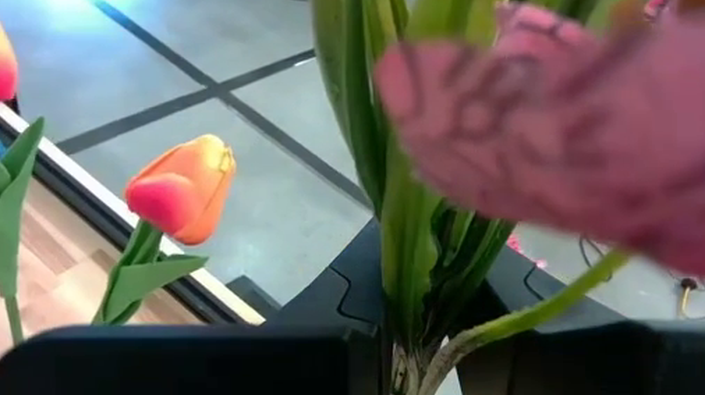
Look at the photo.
<question>Suppose the picture is shown in a mirror. Does the orange bud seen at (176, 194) then appear on the right?</question>
<answer>yes</answer>
<question>Between the orange bud and the image centre, which has the larger pixel x-coordinate, the centre or the object?</question>
<answer>the centre</answer>
